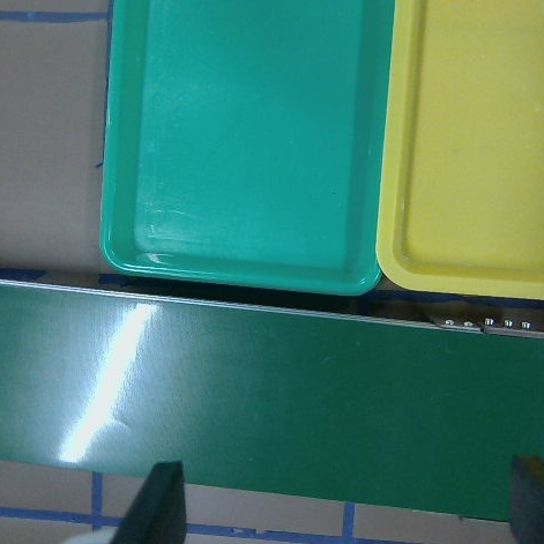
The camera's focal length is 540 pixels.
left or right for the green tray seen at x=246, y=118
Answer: I'm going with left.
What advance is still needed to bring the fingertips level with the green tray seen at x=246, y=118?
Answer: Close to 13.5 in.
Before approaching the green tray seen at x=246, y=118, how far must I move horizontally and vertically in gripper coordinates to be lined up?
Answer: Move 2.5 in left and 6.4 in up.
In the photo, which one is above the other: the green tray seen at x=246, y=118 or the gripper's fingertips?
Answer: In the photo, the green tray seen at x=246, y=118 is above the gripper's fingertips.
